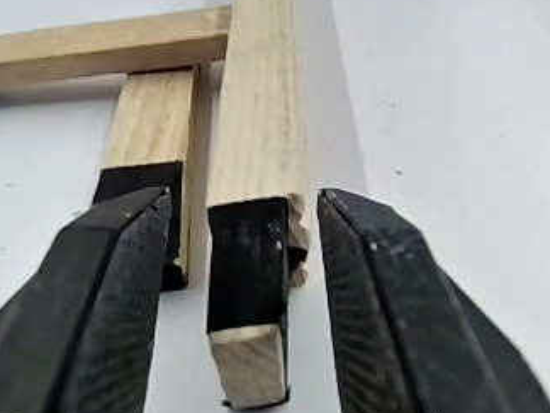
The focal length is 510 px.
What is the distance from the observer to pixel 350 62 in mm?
198

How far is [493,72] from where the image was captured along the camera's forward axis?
7.26 inches

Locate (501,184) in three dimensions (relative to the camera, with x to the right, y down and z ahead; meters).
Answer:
(0.064, -0.006, 0.148)

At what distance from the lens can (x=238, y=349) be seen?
0.10 m

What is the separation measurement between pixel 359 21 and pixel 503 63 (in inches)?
2.46

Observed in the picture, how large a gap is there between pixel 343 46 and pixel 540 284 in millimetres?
120

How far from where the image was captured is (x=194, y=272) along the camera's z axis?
0.444 ft

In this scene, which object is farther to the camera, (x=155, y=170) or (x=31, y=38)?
(x=31, y=38)

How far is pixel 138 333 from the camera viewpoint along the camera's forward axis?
0.08 m

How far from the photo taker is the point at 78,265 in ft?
0.22

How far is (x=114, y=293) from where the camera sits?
0.07 meters

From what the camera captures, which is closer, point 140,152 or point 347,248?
point 347,248

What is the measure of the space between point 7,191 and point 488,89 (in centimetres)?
16.5

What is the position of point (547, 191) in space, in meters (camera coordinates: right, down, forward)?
(0.075, -0.004, 0.145)

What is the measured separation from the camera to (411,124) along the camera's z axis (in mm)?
169

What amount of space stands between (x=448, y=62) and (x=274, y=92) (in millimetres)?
90

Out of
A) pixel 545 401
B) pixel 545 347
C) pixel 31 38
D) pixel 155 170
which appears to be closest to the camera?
pixel 545 401

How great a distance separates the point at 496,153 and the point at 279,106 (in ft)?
0.23

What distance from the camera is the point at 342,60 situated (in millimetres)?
198

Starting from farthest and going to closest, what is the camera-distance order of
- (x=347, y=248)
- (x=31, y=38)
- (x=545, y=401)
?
1. (x=31, y=38)
2. (x=347, y=248)
3. (x=545, y=401)

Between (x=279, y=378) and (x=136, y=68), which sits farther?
(x=136, y=68)

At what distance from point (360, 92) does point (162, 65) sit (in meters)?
0.07

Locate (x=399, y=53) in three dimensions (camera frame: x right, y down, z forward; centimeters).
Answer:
(4.8, -6.0, 19.9)
